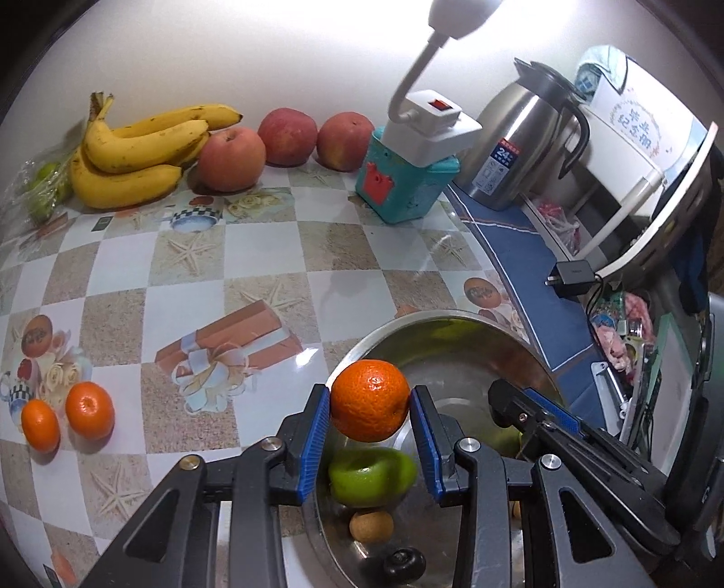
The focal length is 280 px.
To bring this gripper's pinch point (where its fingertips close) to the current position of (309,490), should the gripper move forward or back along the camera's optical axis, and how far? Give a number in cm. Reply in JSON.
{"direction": "back", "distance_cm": 6.0}

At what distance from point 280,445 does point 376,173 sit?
0.858 feet

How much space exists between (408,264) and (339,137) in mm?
177

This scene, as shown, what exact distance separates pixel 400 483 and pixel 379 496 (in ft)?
0.046

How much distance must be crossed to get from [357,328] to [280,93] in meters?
0.324

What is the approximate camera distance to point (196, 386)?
15.0cm

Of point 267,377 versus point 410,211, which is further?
point 410,211

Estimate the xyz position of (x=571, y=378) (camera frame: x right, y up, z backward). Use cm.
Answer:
(24.9, -7.3, -26.5)

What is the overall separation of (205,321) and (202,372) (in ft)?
0.121

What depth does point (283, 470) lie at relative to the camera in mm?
71

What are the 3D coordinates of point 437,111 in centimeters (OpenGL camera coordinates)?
(5.4, 15.9, -16.4)

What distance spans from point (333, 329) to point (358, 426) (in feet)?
0.326

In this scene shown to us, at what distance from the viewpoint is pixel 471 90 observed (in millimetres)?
322

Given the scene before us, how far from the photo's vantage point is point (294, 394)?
0.559ft

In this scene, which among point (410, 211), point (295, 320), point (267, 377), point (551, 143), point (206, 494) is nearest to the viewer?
point (206, 494)

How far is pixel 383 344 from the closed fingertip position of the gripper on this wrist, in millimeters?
49

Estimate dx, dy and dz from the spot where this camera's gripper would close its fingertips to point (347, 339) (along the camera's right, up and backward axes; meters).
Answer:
(-0.014, 0.020, -0.070)

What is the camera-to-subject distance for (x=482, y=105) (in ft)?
1.136

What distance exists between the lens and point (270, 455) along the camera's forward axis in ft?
0.237

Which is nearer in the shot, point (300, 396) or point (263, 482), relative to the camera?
point (263, 482)

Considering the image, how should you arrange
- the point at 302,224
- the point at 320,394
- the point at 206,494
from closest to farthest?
the point at 206,494
the point at 320,394
the point at 302,224

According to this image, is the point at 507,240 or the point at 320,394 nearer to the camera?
the point at 320,394

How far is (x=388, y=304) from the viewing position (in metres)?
0.227

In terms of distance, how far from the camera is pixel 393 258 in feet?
0.851

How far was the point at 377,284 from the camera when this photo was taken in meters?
0.234

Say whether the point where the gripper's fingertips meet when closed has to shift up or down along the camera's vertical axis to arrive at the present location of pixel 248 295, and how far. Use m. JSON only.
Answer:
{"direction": "up", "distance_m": 0.052}

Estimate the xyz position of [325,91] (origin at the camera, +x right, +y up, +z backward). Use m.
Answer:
(-0.056, 0.307, -0.279)
